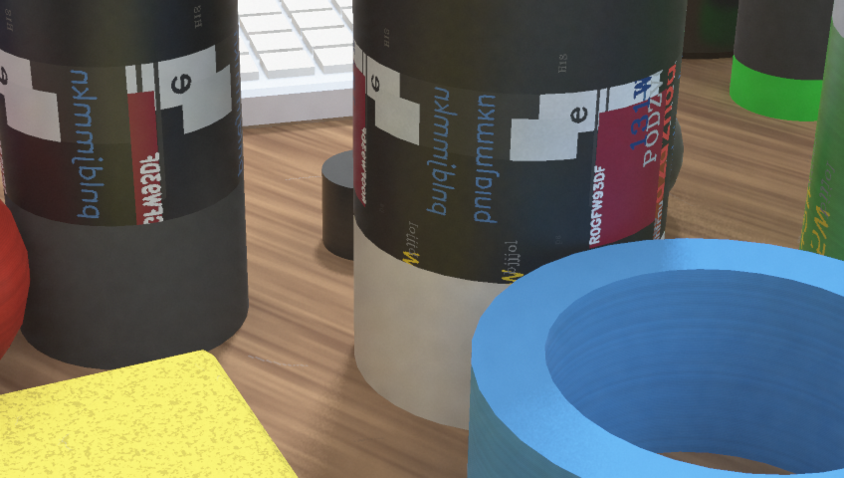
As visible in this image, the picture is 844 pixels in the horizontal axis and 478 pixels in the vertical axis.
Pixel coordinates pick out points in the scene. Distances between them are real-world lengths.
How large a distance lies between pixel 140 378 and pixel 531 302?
85mm

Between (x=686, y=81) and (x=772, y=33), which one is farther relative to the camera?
(x=686, y=81)

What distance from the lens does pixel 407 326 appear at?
0.37 meters

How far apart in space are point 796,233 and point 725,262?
0.13m

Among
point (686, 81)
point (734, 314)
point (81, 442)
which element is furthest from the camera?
point (686, 81)

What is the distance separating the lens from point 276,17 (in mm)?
581

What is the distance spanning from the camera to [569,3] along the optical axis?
32.9cm

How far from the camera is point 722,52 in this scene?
59.3 cm

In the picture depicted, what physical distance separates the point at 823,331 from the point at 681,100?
226mm

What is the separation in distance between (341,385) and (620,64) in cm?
11.0

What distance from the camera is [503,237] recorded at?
353 millimetres

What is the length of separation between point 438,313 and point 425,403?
0.03 m

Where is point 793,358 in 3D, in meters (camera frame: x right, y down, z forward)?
(0.082, 0.026, 0.353)

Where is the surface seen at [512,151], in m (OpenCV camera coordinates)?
(0.019, -0.019, 0.344)

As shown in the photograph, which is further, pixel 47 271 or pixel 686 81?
pixel 686 81

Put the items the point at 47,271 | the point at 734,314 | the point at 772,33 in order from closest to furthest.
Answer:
the point at 734,314 < the point at 47,271 < the point at 772,33

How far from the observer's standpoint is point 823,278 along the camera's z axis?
346mm

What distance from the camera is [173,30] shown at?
364 millimetres

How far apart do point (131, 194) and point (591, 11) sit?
0.12m

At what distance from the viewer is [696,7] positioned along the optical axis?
584 millimetres

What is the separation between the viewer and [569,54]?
334 mm

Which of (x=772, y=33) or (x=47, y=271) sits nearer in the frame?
(x=47, y=271)

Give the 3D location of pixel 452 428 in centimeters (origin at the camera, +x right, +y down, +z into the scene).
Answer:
(0.7, 4.5, 37.8)
